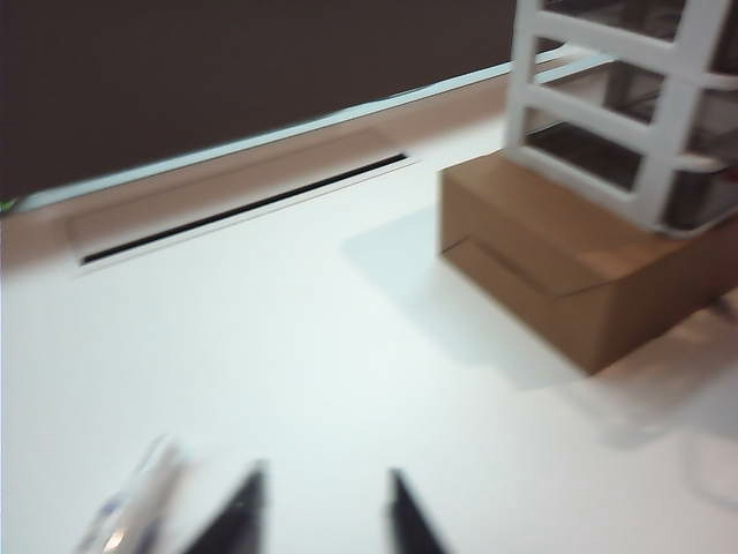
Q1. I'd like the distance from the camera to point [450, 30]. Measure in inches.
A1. 28.2 in

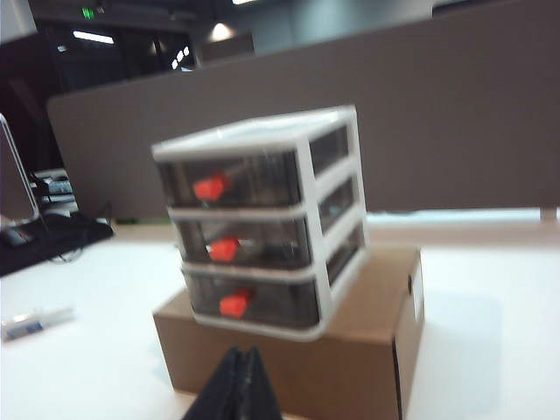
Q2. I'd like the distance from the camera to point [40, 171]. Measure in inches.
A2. 54.5 in

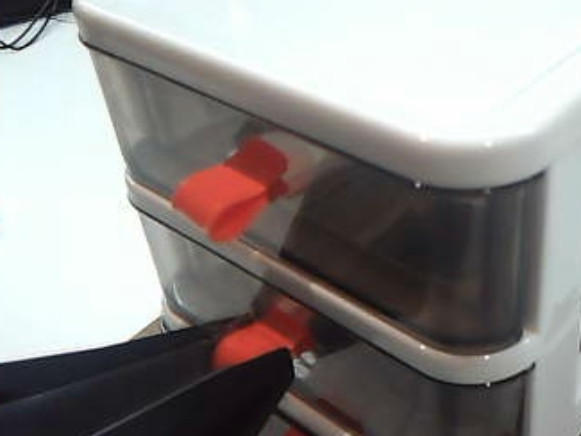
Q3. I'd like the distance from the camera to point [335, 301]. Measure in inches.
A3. 7.3 in

